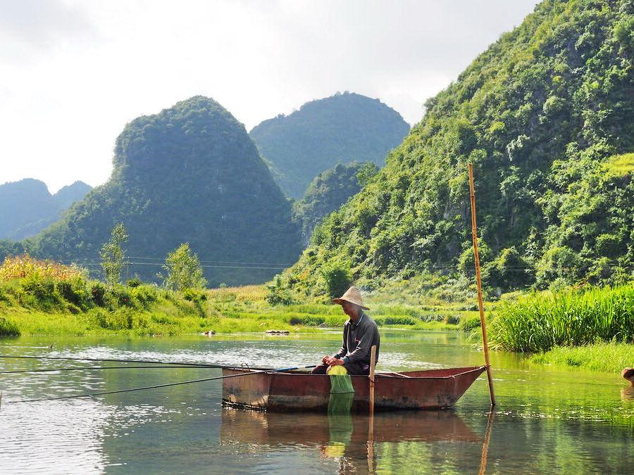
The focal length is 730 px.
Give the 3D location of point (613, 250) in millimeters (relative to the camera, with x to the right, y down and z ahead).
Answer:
(27550, 1177, 67312)

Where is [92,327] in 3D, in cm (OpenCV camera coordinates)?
(-1008, 405, 3259)

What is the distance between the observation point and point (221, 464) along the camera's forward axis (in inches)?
329

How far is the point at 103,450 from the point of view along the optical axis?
9.16 m

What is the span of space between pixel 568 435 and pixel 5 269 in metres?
31.5

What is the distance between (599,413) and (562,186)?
7067 cm

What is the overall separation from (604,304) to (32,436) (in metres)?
15.4

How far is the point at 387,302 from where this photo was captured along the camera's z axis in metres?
75.8

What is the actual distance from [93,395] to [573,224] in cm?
6473

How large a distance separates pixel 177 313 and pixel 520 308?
2319cm

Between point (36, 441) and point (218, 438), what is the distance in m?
2.38

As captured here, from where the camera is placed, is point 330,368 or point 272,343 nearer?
point 330,368

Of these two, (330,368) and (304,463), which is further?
(330,368)

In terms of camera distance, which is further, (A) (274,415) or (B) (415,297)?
(B) (415,297)

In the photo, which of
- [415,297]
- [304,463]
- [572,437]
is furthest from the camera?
[415,297]

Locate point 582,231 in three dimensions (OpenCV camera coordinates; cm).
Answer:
(2548, -54, 6950)

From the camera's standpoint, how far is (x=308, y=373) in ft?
41.2

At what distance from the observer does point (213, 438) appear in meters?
9.94

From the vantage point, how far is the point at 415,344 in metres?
33.9

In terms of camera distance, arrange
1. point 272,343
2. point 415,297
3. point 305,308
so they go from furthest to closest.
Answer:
1. point 415,297
2. point 305,308
3. point 272,343

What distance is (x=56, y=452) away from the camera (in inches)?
354

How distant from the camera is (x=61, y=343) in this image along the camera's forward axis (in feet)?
86.6

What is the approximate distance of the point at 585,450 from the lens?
31.0 feet
